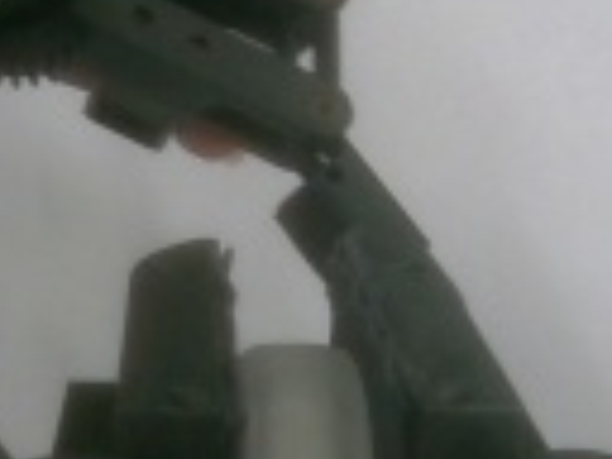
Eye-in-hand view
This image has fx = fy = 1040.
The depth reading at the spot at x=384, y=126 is 13.1 in.
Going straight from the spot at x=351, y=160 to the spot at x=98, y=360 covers 5.2 in.
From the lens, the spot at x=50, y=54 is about 6.5 in away.
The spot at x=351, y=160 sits 6.8 in from the camera.
